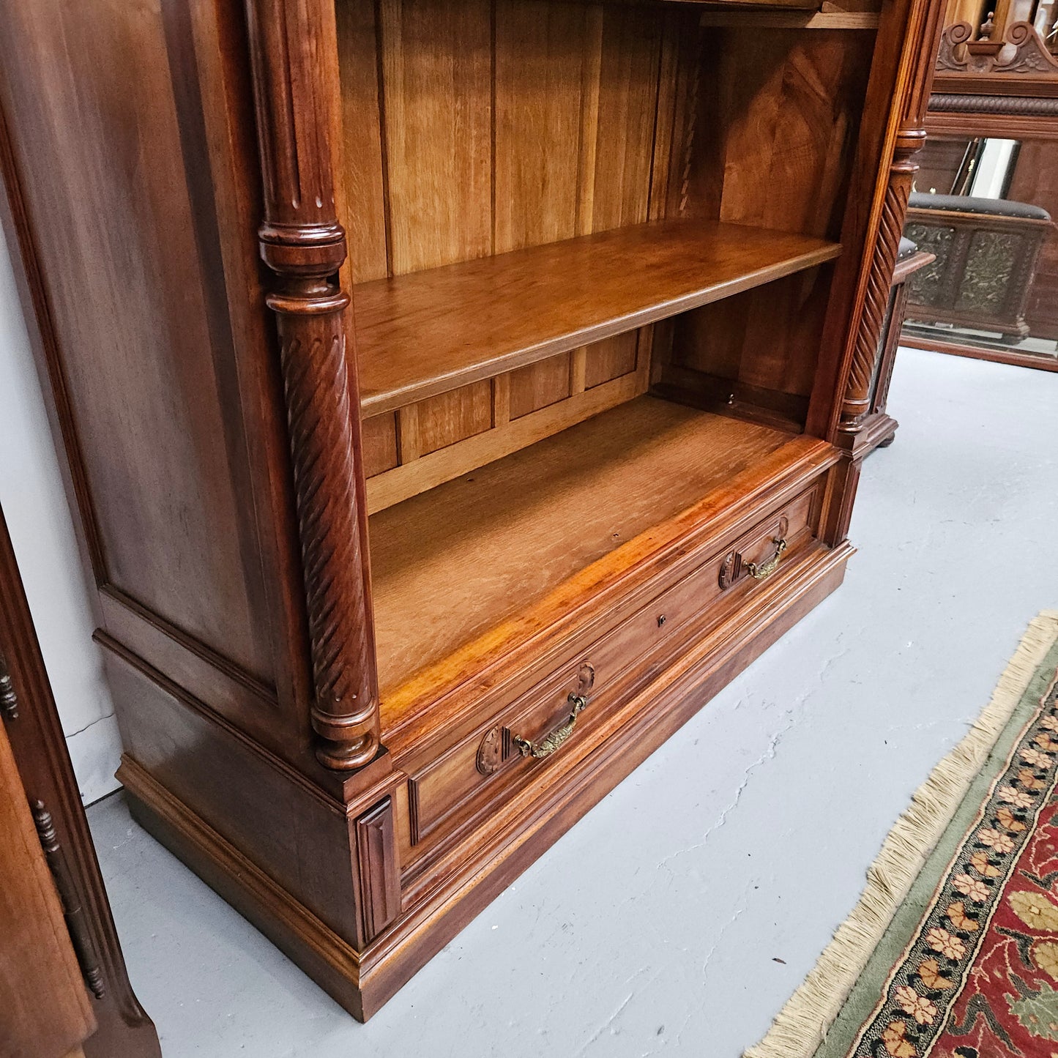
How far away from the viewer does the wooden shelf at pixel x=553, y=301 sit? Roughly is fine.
Maybe 230 centimeters.

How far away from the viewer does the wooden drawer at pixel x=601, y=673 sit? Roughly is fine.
Maybe 246 centimeters.

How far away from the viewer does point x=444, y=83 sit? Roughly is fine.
Maybe 237 centimeters.

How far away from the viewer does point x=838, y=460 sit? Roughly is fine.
Maybe 297 centimeters.

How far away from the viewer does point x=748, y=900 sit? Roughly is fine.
Maybe 235 centimeters.

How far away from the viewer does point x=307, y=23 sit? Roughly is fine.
Maybe 169 centimeters.

